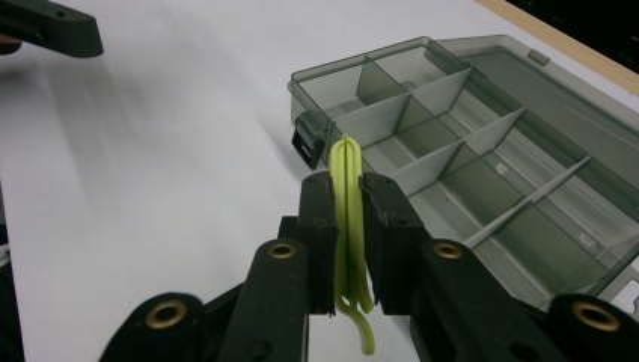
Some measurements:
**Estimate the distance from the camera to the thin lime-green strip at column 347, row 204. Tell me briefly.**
Close to 89 mm.

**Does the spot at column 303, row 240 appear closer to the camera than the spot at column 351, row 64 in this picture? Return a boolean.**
True

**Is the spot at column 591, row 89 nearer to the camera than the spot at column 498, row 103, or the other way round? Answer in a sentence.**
Pretty sure it's the spot at column 498, row 103.

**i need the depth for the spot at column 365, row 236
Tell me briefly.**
86 mm from the camera.

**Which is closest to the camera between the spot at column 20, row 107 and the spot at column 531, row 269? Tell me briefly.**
The spot at column 531, row 269.

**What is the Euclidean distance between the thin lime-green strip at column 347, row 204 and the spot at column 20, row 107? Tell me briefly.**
Estimated: 267 mm.

